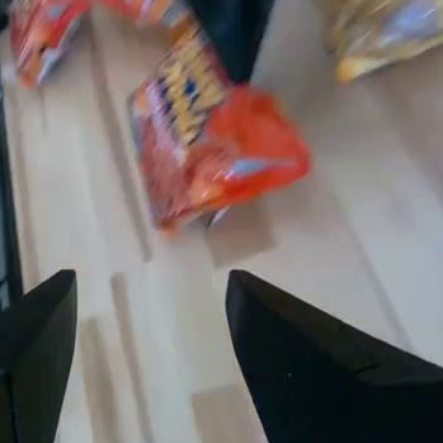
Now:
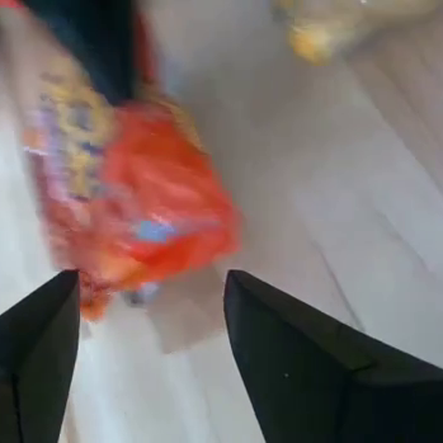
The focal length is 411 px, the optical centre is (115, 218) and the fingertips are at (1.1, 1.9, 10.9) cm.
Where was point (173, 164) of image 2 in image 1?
[265, 125]
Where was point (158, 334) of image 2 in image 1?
[212, 252]
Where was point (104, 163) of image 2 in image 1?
[212, 123]
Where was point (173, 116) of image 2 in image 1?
[268, 99]
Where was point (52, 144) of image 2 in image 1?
[159, 106]
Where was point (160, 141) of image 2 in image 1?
[258, 111]
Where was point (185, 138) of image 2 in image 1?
[278, 111]
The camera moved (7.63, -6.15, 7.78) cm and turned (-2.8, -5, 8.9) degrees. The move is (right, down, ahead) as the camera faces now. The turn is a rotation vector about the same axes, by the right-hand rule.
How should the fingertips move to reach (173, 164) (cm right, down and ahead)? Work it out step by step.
In image 1: (265, 125)
Lens distortion: small
Corrected for the turn = (265, 125) rotated by (2.8, 5, -8.9) degrees = (291, 74)
Disparity in x = 291 - 173 = 118 px
Pixels from centre = 291 - 115 = 176 px
Depth = (focal length · move right - pixels from centre · move ahead) / disparity = (411 · 7.63 - 176 · 7.78) / 118 = (3135.93 - 1369.28) / 118 = 1766.65 / 118 = 15.0 cm
Right of the camera = (x - centre x) · depth / focal length = (173 - 115) · 15.0 / 411 = 2.1 cm
Down from the camera = (y - centre y) · depth / focal length = (164 - 218) · 15.0 / 411 = -2.0 cm
From the fingertips = (right, down, depth) - fingertips = (2.1, -2.0, 15.0) - (1.1, 1.9, 10.9) = (1.0, -3.9, 4.1) cm
Between the fingers? no
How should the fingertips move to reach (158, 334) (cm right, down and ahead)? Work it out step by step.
In image 1: (212, 252)
Lens distortion: small
Corrected for the turn = (212, 252) rotated by (2.8, 5, -8.9) degrees = (253, 214)
Disparity in y = 214 - 334 = -120 px
Pixels from centre = 214 - 218 = -4 px
Depth = (focal length · move down - pixels from centre · move ahead) / disparity = (411 · (-6.15) - (-4) · 7.78) / (-120) = (-2527.65 - (-31.12)) / (-120) = -2496.53 / (-120) = 20.8 cm
Right of the camera = (x - centre x) · depth / focal length = (158 - 115) · 20.8 / 411 = 2.2 cm
Down from the camera = (y - centre y) · depth / focal length = (334 - 218) · 20.8 / 411 = 5.9 cm
From the fingertips = (right, down, depth) - fingertips = (2.2, 5.9, 20.8) - (1.1, 1.9, 10.9) = (1.1, 4.0, 9.9) cm
Between the fingers? no
